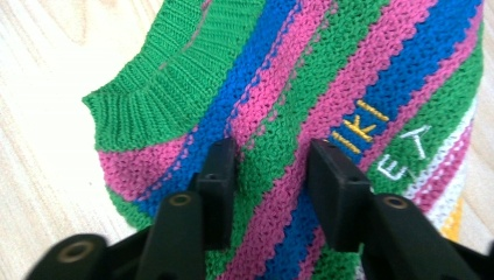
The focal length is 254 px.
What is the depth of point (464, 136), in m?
0.08
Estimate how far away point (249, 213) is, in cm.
8.8
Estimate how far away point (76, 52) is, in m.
0.12
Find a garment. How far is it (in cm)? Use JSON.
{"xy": [325, 88], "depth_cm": 8.9}
